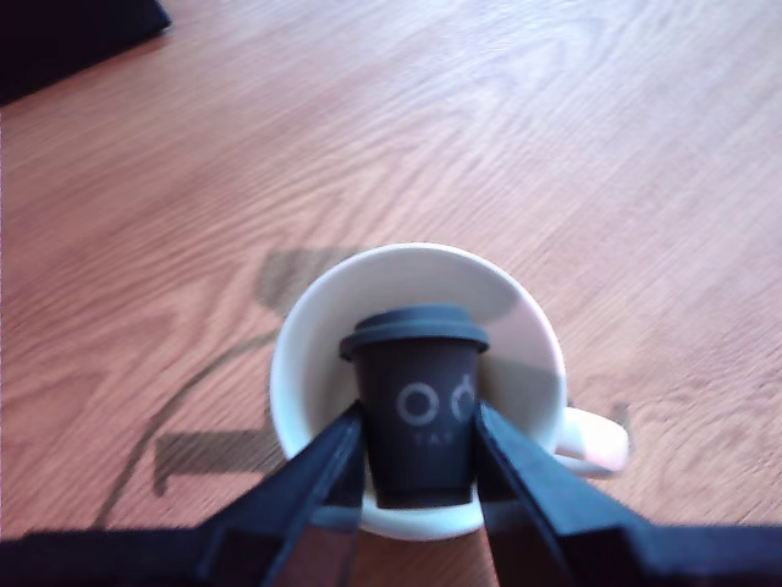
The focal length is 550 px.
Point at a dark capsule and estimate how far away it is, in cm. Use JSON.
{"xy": [414, 374], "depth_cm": 11.3}
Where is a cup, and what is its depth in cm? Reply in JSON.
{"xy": [290, 354], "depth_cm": 15.9}
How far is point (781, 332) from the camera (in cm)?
24.7
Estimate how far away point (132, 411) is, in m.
0.23
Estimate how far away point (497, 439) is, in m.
0.11
